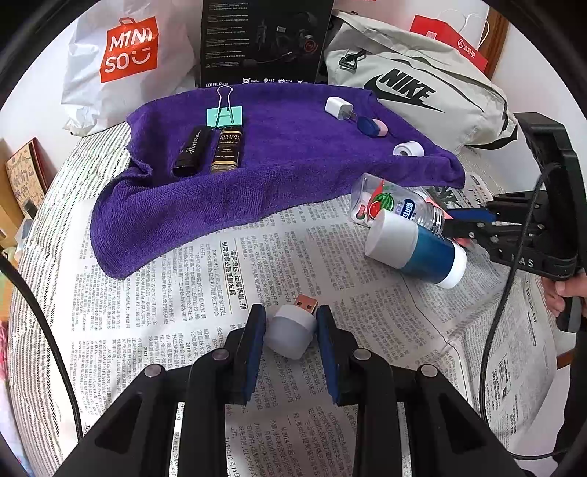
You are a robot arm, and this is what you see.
depth at the small bottle at (226, 149) - 18 cm
the purple towel at (279, 154) range from camera - 20 cm
measured depth of the USB light at (294, 328) - 11 cm
the grey bag at (415, 88) depth (from camera) - 26 cm
the newspaper at (191, 294) depth (from camera) - 12 cm
farther from camera (the spot at (258, 402) vs the spot at (283, 255)) - the spot at (283, 255)
camera range to the spot at (454, 261) - 13 cm
range to the spot at (183, 321) - 11 cm
